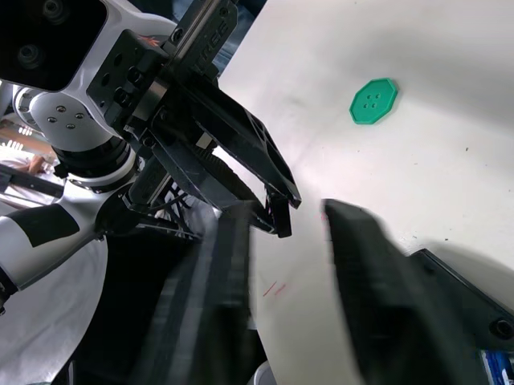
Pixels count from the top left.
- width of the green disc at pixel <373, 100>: 4 cm.
